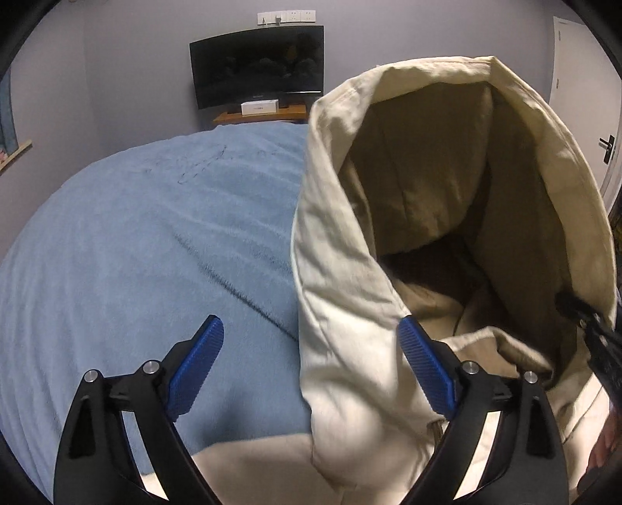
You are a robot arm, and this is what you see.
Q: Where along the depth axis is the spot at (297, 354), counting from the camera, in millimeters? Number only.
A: 183
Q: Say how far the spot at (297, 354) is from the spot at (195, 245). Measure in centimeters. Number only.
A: 17.4
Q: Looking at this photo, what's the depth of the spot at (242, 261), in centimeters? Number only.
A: 24.3
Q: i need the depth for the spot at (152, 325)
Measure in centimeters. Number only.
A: 19.0
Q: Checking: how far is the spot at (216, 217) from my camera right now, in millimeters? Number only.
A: 290
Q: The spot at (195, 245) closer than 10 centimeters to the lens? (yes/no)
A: no
